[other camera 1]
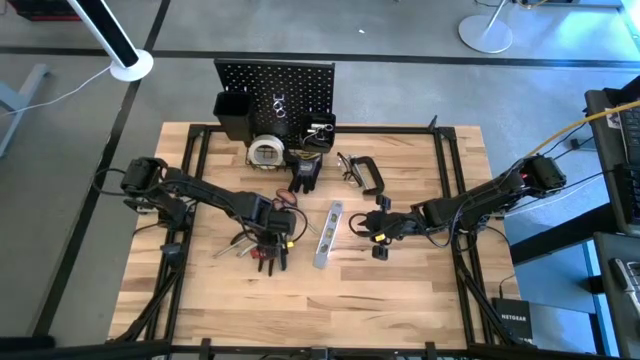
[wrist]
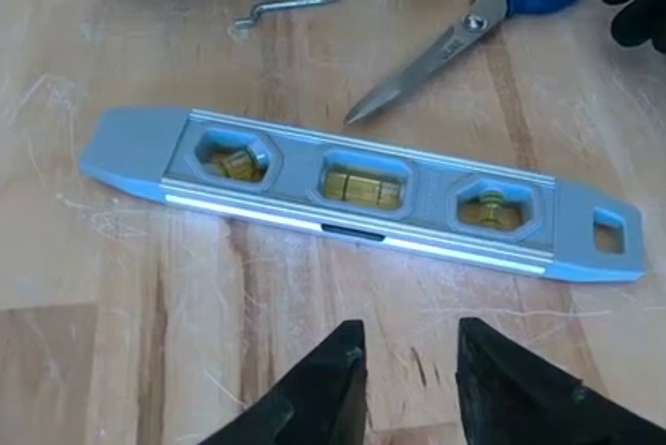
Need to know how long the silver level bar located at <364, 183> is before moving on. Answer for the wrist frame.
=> 22.5 centimetres
